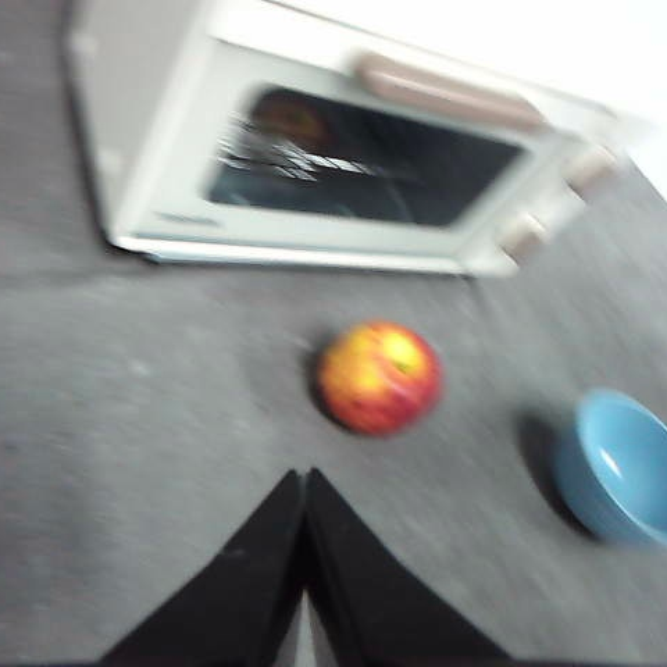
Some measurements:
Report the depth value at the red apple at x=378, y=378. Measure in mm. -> In camera coordinates, the red apple at x=378, y=378 has a depth of 390 millimetres.
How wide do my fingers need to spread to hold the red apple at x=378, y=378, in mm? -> To fit around the red apple at x=378, y=378, the fingers should spread 79 millimetres.
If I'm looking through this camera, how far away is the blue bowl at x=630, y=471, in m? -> From where the picture was taken, the blue bowl at x=630, y=471 is about 0.516 metres away.
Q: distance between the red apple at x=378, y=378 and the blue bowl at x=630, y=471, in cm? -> The red apple at x=378, y=378 and the blue bowl at x=630, y=471 are 26.6 centimetres apart.
